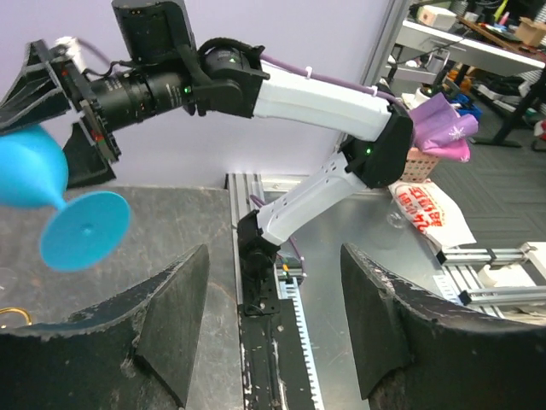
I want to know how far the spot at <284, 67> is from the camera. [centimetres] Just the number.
40.1

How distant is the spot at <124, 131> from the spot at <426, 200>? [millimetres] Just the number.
780

